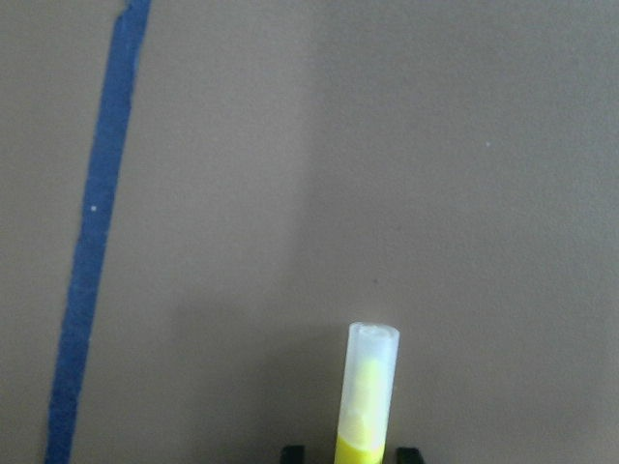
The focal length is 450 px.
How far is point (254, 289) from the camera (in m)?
0.147
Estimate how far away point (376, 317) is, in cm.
14.7
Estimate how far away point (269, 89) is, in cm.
14.0
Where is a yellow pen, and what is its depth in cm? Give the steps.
Position in the image: (372, 342)
Edges: (342, 392), (389, 397)
Span in the image = √((389 − 342)² + (397 − 392)²) = 47 px
Actual span ≈ 1.5 cm
Depth = focal length × actual span ÷ span in the image = 450 × 1.5 ÷ 47 = 14.4 cm
